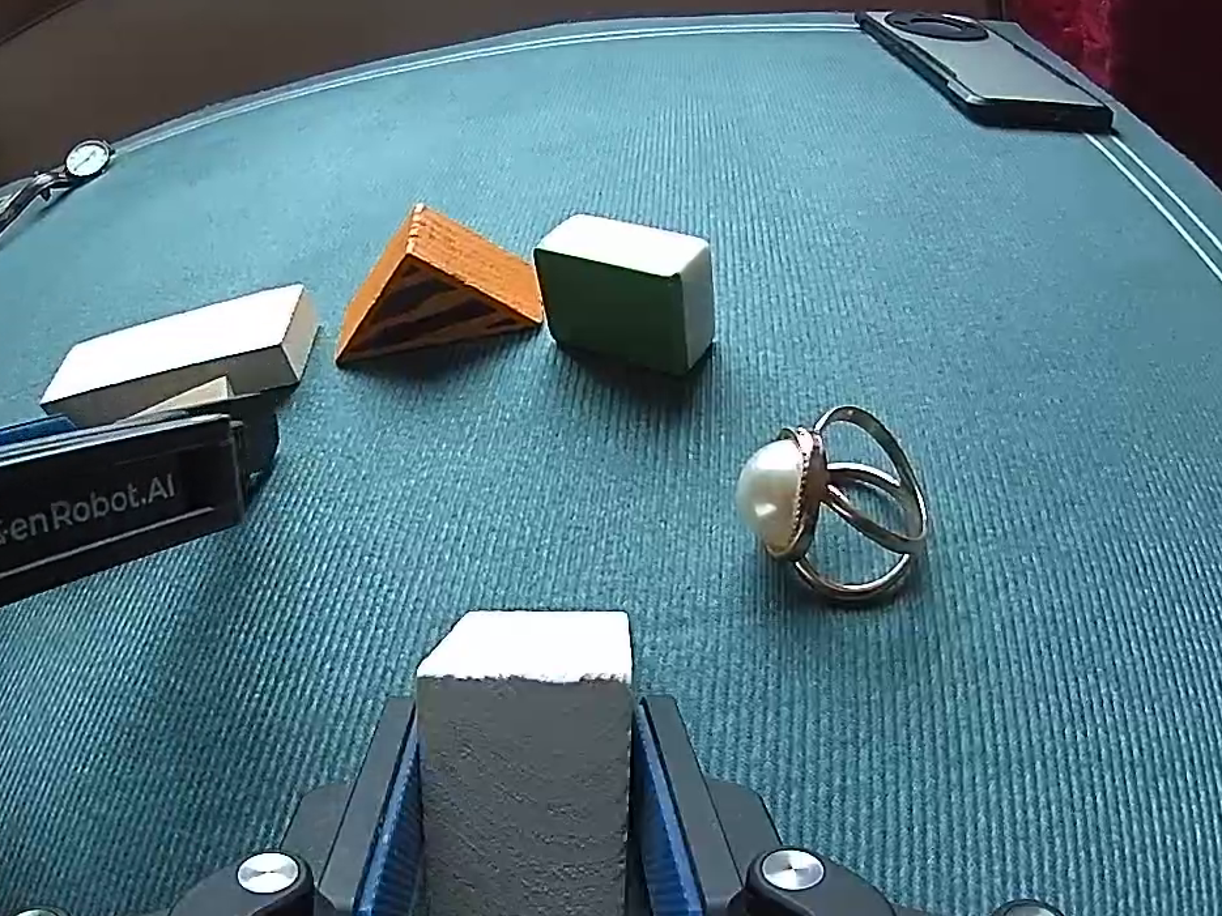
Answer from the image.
Told to pick the object farther left in the photo, which should the robot choose: the black phone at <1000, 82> or the white block at <259, 337>?
[a] the black phone [b] the white block
Answer: [b] the white block
Which way could the white block at <259, 337> slide in the image and risk hitting the black phone, right or left?
[a] right [b] left
Answer: [a] right
If the robot must leave behind whichever item appears nearer the top of the photo, which of the white block at <259, 337> or the black phone does it take?
[a] the black phone [b] the white block
Answer: [b] the white block
